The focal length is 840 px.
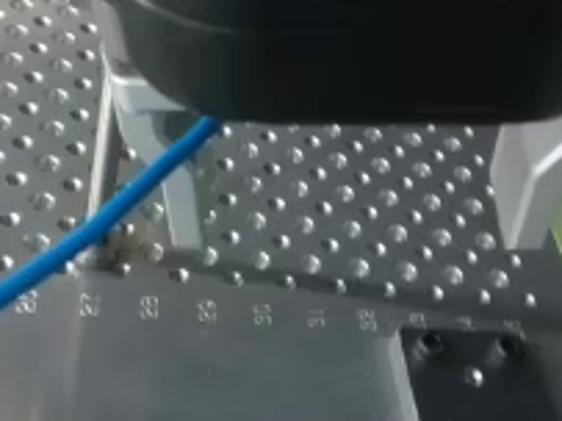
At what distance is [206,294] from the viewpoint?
30.0 centimetres

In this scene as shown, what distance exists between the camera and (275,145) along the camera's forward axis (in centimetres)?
36.2

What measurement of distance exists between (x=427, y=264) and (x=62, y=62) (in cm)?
17.9

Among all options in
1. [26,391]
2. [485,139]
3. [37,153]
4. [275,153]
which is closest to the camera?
[26,391]

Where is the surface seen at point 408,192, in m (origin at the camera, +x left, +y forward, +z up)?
(-0.055, 0.362, 0.008)

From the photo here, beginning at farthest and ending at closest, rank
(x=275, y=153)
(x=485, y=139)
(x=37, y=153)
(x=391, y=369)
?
(x=485, y=139), (x=275, y=153), (x=37, y=153), (x=391, y=369)

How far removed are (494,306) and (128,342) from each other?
142mm

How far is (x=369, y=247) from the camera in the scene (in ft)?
1.101

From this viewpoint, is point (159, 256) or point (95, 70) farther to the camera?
point (95, 70)

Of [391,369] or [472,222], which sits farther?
[472,222]

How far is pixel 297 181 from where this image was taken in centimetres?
35.0

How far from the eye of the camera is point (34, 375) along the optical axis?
0.263m

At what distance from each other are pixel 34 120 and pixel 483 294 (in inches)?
7.55

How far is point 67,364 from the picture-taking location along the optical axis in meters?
0.268

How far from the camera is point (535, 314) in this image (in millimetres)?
332

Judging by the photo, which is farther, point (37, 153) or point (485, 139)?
point (485, 139)

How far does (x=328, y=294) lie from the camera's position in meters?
0.313

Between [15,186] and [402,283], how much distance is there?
5.91 inches

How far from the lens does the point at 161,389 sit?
270mm

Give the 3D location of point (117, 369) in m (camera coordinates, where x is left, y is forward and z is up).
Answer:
(0.052, 0.271, -0.051)

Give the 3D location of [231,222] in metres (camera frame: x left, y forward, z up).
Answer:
(0.019, 0.325, -0.005)

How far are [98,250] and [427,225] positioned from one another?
0.136 meters

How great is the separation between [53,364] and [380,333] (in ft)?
0.375
